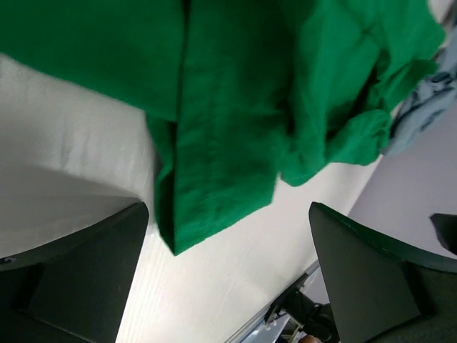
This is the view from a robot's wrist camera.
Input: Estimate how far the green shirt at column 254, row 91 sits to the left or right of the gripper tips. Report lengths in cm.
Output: 1.3 cm right
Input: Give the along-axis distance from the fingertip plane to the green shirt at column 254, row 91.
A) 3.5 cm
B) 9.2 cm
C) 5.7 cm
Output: A
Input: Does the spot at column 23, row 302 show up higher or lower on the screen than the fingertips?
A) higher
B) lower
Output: B
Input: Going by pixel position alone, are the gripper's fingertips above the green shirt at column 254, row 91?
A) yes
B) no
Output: B
